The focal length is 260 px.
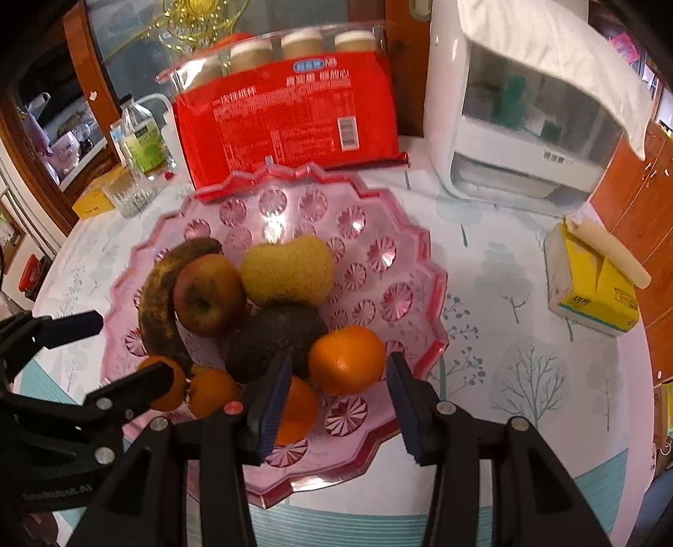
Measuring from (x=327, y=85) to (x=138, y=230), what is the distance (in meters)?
0.350

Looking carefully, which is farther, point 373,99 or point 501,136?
point 373,99

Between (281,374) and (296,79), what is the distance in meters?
0.302

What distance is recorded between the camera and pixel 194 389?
138 millimetres

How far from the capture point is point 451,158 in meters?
0.249

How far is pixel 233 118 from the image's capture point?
0.252m

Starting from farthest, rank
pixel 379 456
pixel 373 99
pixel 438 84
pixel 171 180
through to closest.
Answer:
pixel 171 180 → pixel 373 99 → pixel 438 84 → pixel 379 456

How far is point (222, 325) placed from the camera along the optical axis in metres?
0.183

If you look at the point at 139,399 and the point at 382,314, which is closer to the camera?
the point at 139,399

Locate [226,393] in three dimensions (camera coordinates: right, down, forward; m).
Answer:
(-0.070, 0.075, 0.141)

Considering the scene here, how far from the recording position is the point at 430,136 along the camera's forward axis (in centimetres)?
30.5

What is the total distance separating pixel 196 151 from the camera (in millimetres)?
271

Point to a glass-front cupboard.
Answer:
(52,125)

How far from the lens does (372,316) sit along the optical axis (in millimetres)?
189

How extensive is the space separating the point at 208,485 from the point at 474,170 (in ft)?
1.105

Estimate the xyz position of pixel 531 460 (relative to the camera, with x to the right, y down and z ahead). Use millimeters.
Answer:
(58, 54, 45)

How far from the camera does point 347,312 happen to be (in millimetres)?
206

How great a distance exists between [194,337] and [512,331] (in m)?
0.293
